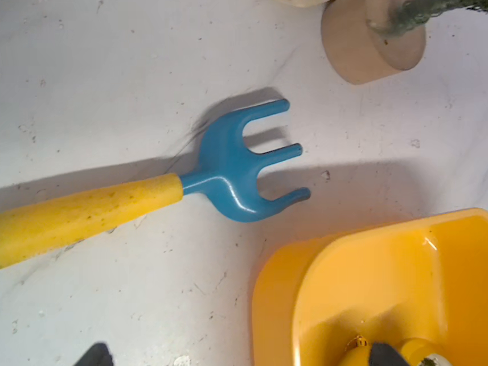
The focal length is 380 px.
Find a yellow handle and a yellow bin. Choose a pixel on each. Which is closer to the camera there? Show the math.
Yellow handle: at (25, 231), depth ~ 18.7 cm
Yellow bin: at (413, 279), depth ~ 36.7 cm
Comparison: 18.7 < 36.7
Closer: yellow handle
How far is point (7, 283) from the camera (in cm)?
20.0
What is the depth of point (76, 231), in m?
0.199
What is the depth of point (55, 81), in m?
0.220
